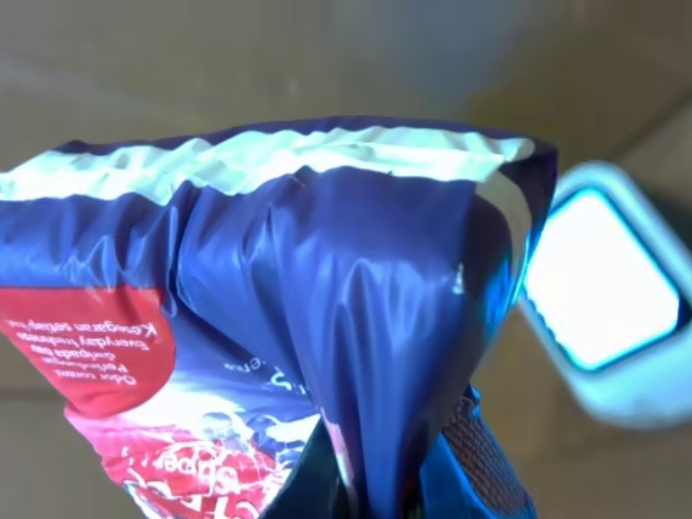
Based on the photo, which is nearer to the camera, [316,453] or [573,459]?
[316,453]

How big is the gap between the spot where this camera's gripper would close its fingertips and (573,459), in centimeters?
27.5

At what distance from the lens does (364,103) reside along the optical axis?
25.3 centimetres

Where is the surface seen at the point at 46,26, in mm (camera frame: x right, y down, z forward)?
(-132, -103, 214)

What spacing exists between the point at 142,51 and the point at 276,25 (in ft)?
0.207

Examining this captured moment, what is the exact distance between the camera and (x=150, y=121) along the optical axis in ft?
0.829

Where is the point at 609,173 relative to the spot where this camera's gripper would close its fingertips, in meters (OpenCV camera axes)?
(0.128, -0.078, 0.134)

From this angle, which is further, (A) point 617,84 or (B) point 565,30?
(A) point 617,84

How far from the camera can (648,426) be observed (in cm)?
24.3

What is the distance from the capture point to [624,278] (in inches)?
8.46

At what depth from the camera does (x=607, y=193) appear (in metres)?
0.223

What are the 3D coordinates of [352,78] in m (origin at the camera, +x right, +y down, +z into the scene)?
(0.004, -0.093, 0.239)

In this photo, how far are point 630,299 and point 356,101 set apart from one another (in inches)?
6.72

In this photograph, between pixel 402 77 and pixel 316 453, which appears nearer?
pixel 316 453

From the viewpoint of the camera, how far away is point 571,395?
1.025ft

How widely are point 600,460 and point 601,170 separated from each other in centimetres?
18.6

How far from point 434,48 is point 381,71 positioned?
29 millimetres

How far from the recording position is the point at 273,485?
0.365ft

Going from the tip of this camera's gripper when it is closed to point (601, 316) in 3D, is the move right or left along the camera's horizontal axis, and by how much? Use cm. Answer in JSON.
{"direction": "right", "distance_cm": 12.2}

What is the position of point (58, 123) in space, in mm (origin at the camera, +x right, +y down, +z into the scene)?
(-148, -71, 250)

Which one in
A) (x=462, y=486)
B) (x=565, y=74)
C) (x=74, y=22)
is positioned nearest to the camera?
(x=462, y=486)

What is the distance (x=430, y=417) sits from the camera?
68mm

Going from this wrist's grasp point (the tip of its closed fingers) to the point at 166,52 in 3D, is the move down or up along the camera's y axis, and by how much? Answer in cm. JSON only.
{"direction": "up", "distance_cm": 13.0}

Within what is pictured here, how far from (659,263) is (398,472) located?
19.6 centimetres

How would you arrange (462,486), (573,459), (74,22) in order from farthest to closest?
(573,459) → (74,22) → (462,486)

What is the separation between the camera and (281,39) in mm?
219
